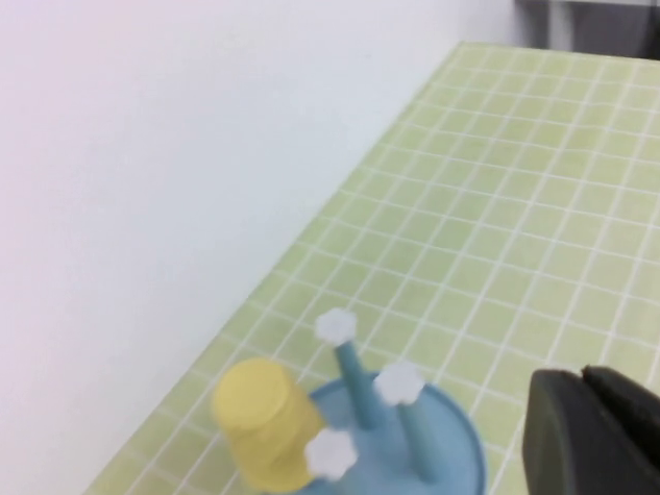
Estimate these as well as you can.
From the camera's point of view, is the cup stand at pixel <457, 451> or pixel <120, 465> farther away? Answer: pixel <120, 465>
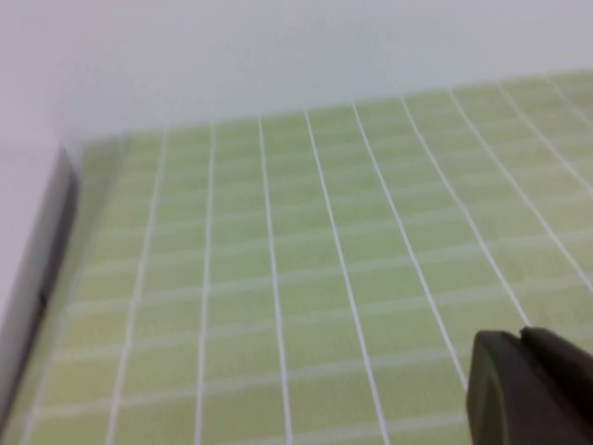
From the camera's point of view, is pixel <403, 242> or the dark strip at pixel <59, 237> farther away? Answer: the dark strip at pixel <59, 237>
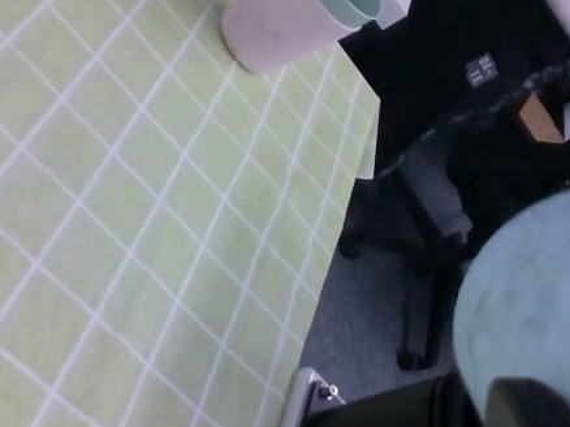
From the camera's point of view, is pixel <348, 108> or pixel <306, 208> farther away? Answer: pixel <348, 108>
